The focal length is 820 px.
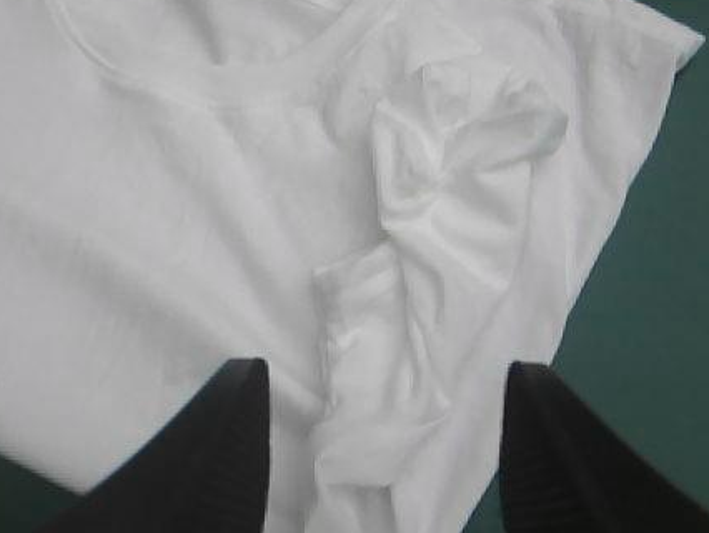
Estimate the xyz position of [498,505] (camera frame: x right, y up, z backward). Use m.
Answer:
(0.056, -0.092, -0.328)

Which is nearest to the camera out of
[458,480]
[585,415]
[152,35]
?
[585,415]

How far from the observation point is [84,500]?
0.276 feet

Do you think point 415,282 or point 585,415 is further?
point 415,282

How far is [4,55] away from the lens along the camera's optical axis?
400mm

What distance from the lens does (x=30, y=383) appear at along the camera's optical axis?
0.349 meters

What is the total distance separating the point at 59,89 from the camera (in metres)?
0.392

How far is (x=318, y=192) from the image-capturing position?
366 mm

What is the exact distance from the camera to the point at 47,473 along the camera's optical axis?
340mm

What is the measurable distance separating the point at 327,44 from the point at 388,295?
12.5 cm

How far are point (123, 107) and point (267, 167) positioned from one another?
77mm

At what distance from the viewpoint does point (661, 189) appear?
1.189 feet

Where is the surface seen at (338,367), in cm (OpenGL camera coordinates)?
(-0.6, -4.0, -33.5)

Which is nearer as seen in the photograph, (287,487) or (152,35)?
(287,487)

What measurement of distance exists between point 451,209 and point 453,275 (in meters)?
0.031

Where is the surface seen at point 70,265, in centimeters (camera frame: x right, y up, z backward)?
(-12.3, 0.1, -36.3)

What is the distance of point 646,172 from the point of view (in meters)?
0.365

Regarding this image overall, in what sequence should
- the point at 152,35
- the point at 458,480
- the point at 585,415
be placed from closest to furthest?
the point at 585,415 → the point at 458,480 → the point at 152,35

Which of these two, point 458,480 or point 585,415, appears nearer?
point 585,415

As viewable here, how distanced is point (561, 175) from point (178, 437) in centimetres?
28.2

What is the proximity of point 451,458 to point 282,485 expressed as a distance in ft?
0.219

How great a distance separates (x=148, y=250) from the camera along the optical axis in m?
0.362

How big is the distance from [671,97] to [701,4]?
5.4 cm
